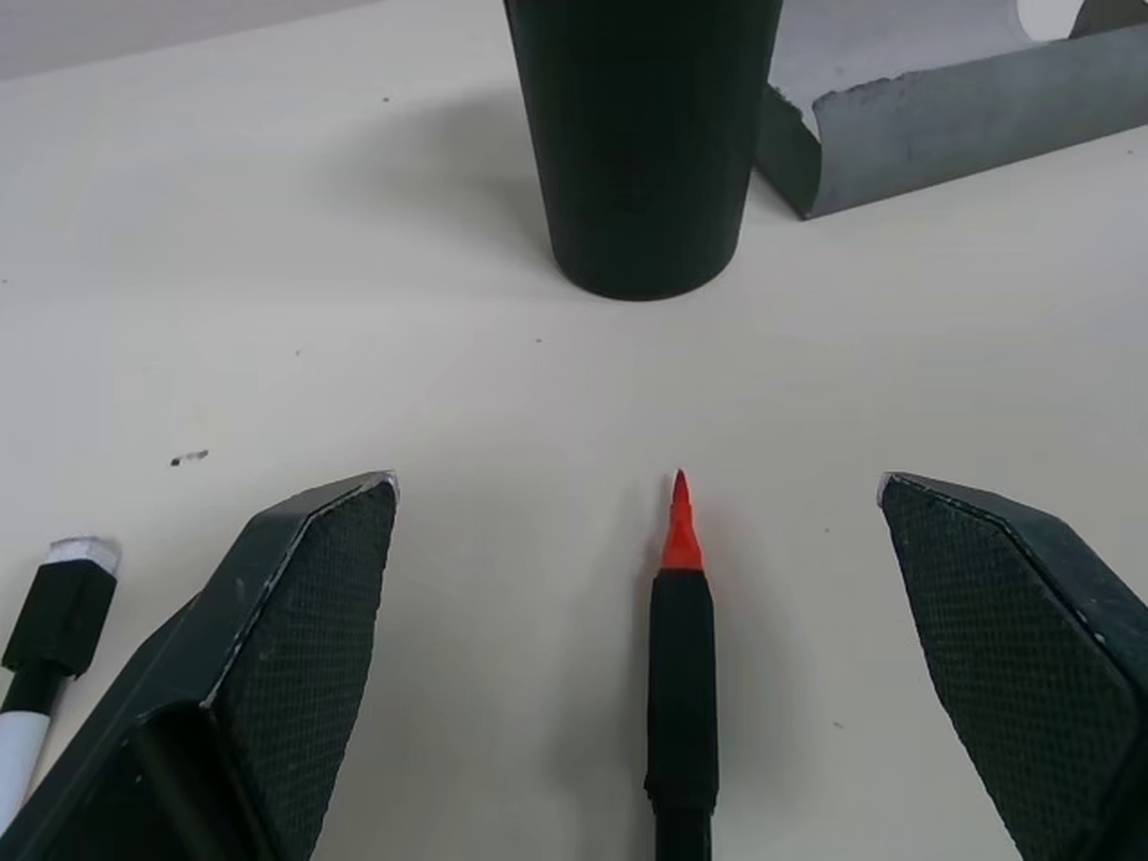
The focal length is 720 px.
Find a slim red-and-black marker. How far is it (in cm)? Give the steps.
Pixel: (684, 653)
Endpoints: (650, 666), (714, 666)
Size in pixels = 714 - 650 = 64 px
True size ≈ 1.2 cm
Distance from the camera = focal length · true size / size in pixels = 720 · 1.2 / 64 = 13.5 cm
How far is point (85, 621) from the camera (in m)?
0.146
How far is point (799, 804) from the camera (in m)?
0.118
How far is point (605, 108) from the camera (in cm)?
16.4
